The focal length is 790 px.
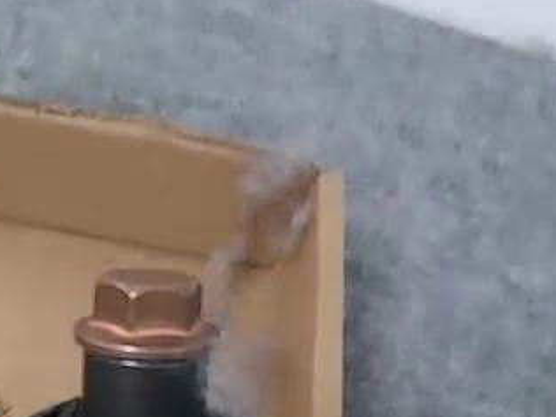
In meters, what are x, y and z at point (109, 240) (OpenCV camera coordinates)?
(-0.051, 0.010, 0.239)

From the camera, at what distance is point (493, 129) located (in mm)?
332

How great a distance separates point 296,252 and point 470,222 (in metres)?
0.095

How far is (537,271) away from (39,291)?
170 millimetres

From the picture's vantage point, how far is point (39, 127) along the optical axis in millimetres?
206

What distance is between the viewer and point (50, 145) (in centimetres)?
21.1

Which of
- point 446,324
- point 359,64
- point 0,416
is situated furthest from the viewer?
point 359,64

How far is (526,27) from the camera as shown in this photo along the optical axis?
0.384 meters

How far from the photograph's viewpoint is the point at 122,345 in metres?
0.110

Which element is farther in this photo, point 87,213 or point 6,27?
point 6,27

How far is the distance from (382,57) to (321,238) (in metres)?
0.170

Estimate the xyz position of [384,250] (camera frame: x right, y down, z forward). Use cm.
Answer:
(3.6, 1.4, 27.3)

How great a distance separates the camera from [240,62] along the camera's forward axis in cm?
32.9

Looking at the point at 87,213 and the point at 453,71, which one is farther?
the point at 453,71

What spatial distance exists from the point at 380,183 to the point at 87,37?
5.17 inches

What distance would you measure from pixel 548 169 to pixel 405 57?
75 mm

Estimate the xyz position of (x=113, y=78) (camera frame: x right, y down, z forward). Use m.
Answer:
(-0.063, -0.050, 0.305)

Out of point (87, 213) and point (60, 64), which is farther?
point (60, 64)

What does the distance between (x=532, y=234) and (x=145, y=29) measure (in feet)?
0.566

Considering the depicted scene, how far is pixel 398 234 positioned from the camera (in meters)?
0.279

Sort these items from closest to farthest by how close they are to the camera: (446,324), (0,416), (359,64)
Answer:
(0,416), (446,324), (359,64)

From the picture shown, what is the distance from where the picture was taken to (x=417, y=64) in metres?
0.349

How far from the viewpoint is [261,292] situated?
0.232m
